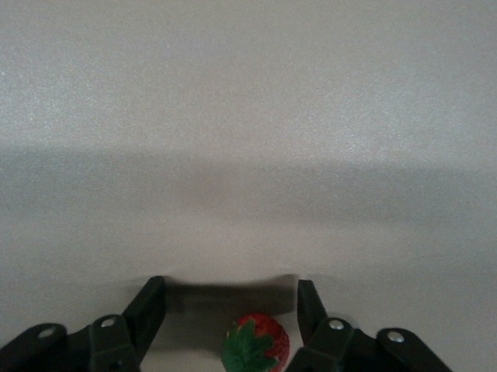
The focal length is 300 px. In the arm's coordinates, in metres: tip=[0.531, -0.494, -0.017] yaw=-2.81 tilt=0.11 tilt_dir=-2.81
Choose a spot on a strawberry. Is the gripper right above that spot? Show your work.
Strawberry: pixel (256, 346)
Spot straight below the gripper: (232, 302)
Error right in the picture: about 0.009 m
Error up in the picture: about -0.005 m
Picture right, in the arm's axes = (cos(yaw), sin(yaw)) = (cos(-2.81), sin(-2.81)) = (-0.946, -0.326)
Picture up, in the arm's axes = (-sin(yaw), cos(yaw)) = (0.326, -0.946)
Move = error right * picture right + error up * picture up = 0.009 * (-0.946, -0.326) + (-0.005) * (0.326, -0.946) = (-0.010, 0.002) m
Goal = tip + move = (0.531, -0.494) + (-0.010, 0.002) = (0.521, -0.492) m
Length of the move = sqrt((-0.010)^2 + 0.002^2) = 0.010 m
Lined up (within 0.02 m)? 0.010 < 0.02, so yes
